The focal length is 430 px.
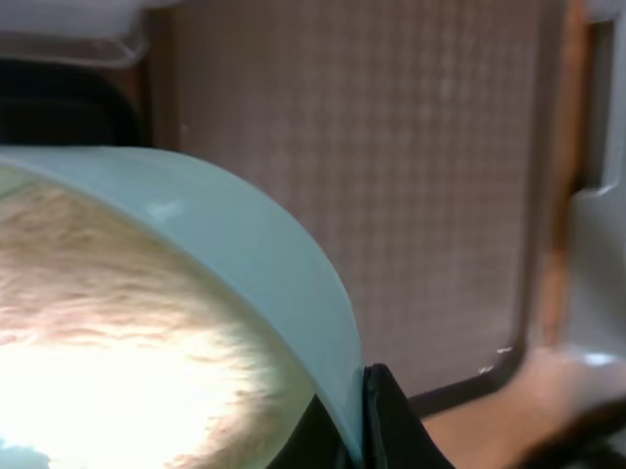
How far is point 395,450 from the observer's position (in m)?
0.057

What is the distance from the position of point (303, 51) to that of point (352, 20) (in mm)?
40

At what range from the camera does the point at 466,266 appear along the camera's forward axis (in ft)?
1.080

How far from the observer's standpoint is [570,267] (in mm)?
384

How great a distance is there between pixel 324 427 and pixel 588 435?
523 millimetres

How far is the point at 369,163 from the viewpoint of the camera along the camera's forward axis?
10.96 inches

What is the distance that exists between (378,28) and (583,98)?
227 millimetres

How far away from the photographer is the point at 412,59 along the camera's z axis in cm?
28.0

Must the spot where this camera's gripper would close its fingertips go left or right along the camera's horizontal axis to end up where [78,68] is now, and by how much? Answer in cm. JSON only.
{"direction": "left", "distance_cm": 11.4}

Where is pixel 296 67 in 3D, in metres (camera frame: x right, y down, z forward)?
(-0.009, -0.098, 0.248)

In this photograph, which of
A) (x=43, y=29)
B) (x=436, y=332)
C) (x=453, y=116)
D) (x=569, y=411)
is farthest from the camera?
(x=569, y=411)

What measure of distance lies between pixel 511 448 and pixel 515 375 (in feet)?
0.266

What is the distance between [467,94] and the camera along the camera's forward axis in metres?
0.304

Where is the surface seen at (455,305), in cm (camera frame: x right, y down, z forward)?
(11.5, 5.7, 33.1)

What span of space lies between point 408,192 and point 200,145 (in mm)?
143

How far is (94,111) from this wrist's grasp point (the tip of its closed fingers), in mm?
185

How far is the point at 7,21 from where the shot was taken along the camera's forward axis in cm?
18.4

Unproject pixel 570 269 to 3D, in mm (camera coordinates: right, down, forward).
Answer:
(248, 33, 384)

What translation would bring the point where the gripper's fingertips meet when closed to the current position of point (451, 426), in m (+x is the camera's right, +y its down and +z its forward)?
(0.112, 0.133, 0.261)

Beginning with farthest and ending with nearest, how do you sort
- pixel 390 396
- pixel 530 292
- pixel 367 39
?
pixel 530 292
pixel 367 39
pixel 390 396

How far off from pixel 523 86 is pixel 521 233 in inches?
4.81

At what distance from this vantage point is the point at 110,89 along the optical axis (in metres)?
0.207

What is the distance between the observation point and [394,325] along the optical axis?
308 mm

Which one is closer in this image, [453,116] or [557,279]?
[453,116]

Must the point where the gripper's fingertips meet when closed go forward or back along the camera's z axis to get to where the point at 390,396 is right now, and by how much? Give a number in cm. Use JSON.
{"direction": "back", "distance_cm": 2.1}

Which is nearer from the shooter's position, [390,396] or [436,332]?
[390,396]

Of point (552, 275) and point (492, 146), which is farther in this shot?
point (552, 275)
